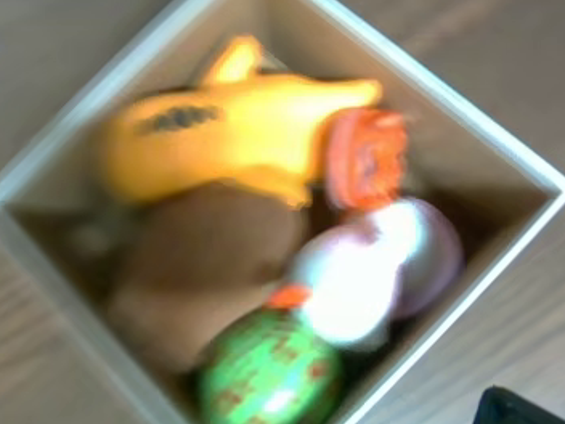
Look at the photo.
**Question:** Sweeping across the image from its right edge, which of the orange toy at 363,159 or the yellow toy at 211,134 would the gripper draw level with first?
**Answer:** the orange toy

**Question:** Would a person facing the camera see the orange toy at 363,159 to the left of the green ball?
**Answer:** yes

